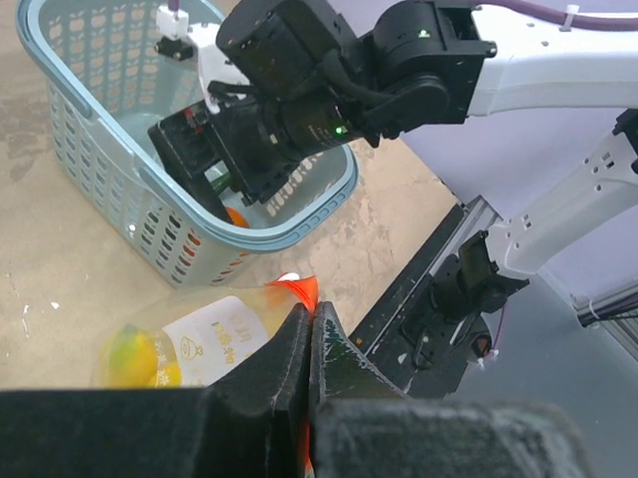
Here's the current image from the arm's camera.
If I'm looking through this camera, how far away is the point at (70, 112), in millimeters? 368 mm from the camera.
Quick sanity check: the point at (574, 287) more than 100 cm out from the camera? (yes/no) no
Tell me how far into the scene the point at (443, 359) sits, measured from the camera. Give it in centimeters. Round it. 58 cm or so.
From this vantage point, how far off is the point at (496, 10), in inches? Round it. Around 11 in.
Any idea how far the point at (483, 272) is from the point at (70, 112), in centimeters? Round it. That's roughly 46 cm.
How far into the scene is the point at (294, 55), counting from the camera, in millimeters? I'd say 269 mm.
